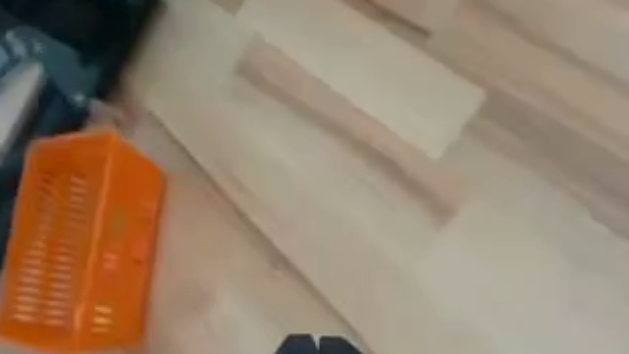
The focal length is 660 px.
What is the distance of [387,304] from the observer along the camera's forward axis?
13.11 inches

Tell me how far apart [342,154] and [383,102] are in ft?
0.119

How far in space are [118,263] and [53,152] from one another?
0.361 ft

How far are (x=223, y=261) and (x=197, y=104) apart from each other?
0.406 ft

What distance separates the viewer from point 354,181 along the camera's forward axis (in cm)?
36.8

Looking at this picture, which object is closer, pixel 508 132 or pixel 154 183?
pixel 508 132

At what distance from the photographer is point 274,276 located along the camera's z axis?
1.260 ft

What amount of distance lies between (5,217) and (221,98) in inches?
10.47

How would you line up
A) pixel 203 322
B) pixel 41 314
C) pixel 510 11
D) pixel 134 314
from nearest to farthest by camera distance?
pixel 510 11 < pixel 203 322 < pixel 134 314 < pixel 41 314

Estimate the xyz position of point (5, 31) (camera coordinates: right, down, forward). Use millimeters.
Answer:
(-233, -109, 489)

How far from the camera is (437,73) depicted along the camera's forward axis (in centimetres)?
35.6

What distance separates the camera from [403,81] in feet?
1.207

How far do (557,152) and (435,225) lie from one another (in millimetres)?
65

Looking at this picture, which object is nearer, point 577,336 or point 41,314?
point 577,336

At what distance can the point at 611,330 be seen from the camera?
0.881 ft

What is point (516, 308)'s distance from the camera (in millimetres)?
294

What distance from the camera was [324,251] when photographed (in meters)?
0.367

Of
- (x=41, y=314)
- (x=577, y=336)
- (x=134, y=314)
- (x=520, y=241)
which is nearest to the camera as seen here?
(x=577, y=336)

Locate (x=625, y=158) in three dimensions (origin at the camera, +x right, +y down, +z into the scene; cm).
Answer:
(12.9, -0.7, 28.7)

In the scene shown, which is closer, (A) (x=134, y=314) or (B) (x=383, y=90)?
(B) (x=383, y=90)

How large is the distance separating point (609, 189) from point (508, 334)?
2.94 inches

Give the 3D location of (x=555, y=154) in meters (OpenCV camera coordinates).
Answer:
(0.107, -0.009, 0.306)

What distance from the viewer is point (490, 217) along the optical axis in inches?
12.39
